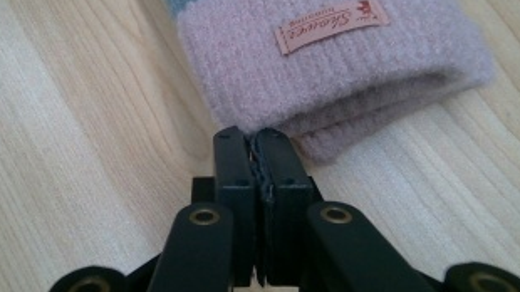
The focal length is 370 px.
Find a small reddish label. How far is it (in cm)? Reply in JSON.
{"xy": [358, 14], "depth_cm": 10.6}
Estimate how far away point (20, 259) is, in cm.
12.9
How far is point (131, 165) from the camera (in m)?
0.135
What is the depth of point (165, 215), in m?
0.131
